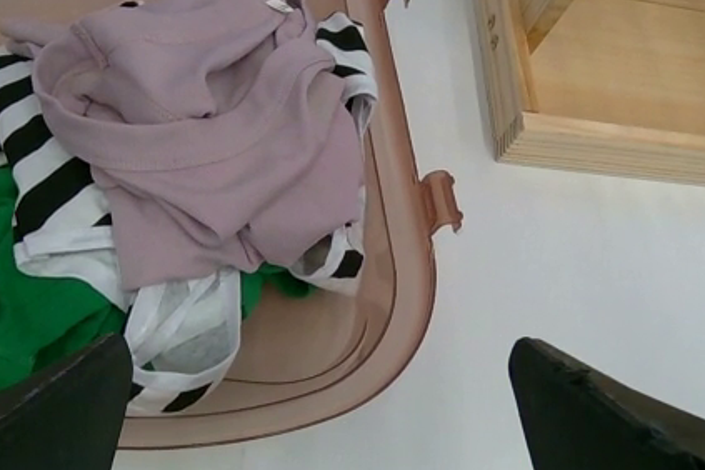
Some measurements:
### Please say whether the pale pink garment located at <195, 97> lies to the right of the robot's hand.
no

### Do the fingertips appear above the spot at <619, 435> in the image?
yes

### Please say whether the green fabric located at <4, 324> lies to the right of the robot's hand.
no

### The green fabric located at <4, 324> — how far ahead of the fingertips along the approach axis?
4.1 inches

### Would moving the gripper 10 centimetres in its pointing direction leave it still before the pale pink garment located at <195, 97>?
yes

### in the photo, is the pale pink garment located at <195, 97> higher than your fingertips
yes

